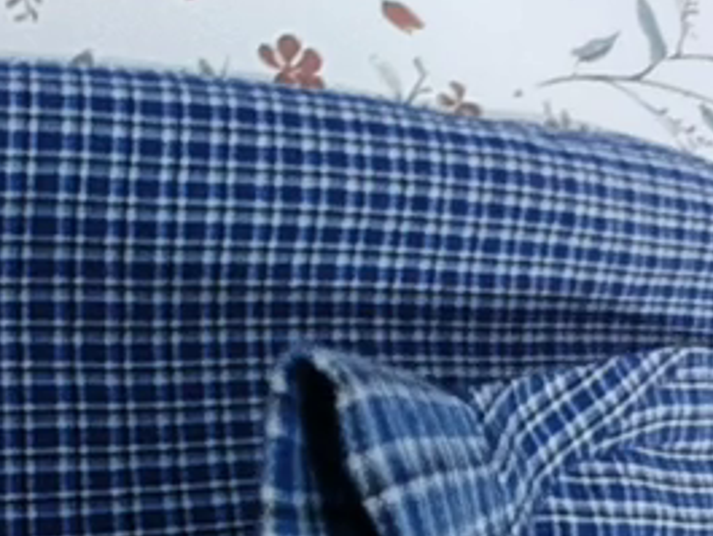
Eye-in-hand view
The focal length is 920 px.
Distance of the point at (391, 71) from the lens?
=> about 21.7 centimeters
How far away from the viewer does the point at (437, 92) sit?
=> about 22.2 centimeters
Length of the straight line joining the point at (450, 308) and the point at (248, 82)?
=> about 6.4 centimeters
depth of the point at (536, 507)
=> about 17.0 centimeters
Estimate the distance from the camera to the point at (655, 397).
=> about 19.7 centimeters
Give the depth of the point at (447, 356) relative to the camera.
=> about 18.8 centimeters
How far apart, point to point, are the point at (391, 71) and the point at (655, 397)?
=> about 9.6 centimeters
